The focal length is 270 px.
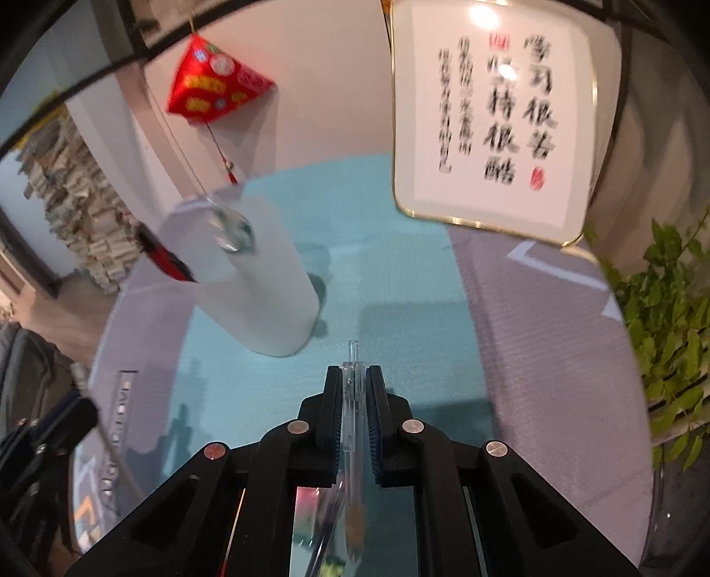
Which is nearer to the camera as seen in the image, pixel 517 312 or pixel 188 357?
pixel 517 312

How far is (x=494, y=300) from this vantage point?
18.8 cm

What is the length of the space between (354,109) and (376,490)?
575mm

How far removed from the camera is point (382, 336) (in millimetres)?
191

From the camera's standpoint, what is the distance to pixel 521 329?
0.560 feet

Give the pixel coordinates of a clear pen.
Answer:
(353, 391)

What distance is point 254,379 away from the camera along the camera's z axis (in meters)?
0.190

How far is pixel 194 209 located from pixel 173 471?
0.370 metres

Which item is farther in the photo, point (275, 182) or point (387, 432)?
point (275, 182)

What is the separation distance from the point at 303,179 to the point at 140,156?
485 mm

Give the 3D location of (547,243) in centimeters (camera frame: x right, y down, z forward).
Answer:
(18.3, -5.6, 20.5)

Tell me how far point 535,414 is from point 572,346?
62mm

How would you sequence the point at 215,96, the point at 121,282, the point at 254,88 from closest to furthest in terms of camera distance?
the point at 215,96
the point at 254,88
the point at 121,282

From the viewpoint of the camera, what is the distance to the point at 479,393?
0.508 ft

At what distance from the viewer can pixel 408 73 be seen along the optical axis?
17.5 centimetres

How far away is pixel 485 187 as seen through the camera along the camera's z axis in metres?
0.206

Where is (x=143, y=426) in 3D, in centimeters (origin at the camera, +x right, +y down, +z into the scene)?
(-19.2, 11.3, 17.7)

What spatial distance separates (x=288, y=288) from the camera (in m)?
0.161
